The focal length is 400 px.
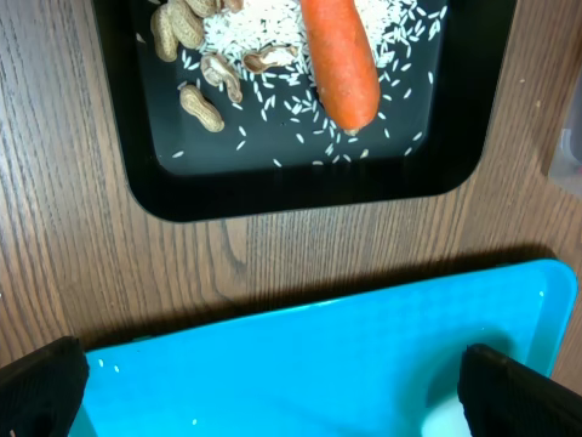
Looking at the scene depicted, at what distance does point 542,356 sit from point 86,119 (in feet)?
1.36

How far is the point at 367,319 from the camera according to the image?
30.9 cm

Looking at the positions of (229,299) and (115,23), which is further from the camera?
(229,299)

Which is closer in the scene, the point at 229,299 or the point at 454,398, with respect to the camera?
the point at 229,299

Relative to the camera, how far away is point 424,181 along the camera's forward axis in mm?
235

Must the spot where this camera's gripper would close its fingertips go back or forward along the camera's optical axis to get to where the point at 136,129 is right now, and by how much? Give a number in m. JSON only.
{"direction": "forward", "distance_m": 0.097}

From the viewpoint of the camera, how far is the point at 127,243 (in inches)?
9.35

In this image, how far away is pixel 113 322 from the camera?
26.0 cm

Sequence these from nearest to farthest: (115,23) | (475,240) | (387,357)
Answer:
(115,23) < (475,240) < (387,357)

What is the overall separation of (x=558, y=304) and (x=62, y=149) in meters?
0.39

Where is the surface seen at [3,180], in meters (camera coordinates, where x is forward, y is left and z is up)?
(0.205, 0.156, 0.021)

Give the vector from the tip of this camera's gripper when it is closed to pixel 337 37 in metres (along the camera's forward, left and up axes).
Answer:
(0.090, -0.027, 0.119)

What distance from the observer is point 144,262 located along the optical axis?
246 millimetres

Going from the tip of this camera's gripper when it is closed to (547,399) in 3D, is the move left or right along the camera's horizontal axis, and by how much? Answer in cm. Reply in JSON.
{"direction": "right", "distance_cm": 4.9}

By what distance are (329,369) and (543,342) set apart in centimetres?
19.9

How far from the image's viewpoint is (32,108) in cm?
19.3

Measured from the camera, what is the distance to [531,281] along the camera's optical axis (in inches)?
13.00

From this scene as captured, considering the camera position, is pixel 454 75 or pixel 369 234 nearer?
pixel 454 75

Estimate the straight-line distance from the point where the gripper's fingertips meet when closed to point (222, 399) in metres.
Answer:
0.25

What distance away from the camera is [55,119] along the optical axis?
19.8cm

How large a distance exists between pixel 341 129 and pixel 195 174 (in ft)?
0.29

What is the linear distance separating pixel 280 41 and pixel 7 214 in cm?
17.8

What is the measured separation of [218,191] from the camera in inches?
8.75

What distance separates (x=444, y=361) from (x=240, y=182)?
25.4 centimetres

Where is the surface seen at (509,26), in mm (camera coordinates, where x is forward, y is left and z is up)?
(191, -104, 92)

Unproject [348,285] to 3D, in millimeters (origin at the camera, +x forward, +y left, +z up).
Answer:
(292, -42, -50)

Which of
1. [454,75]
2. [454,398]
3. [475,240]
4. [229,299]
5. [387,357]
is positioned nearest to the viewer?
[454,75]
